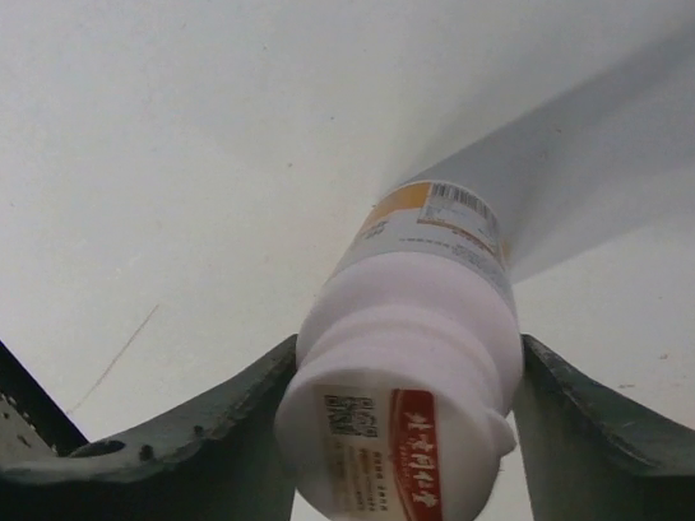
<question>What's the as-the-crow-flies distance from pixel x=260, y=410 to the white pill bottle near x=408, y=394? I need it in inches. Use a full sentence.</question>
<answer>The straight-line distance between pixel x=260, y=410 and the white pill bottle near x=408, y=394 is 1.1 in.</answer>
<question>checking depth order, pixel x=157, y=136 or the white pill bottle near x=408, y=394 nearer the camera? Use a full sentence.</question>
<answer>Comparing pixel x=157, y=136 with the white pill bottle near x=408, y=394, the nearer to the camera is the white pill bottle near x=408, y=394.</answer>
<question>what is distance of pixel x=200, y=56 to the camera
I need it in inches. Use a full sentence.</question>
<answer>In this image, the depth of pixel x=200, y=56 is roughly 7.2 in.</answer>
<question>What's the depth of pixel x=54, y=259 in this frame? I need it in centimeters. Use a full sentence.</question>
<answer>The range from the camera to pixel x=54, y=259 is 22.2 cm.</answer>
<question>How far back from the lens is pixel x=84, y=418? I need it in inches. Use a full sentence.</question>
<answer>Pixel x=84, y=418 is at a depth of 9.8 in.</answer>
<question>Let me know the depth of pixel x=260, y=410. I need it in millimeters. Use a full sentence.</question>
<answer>Measured from the camera, pixel x=260, y=410 is 99 mm away.</answer>
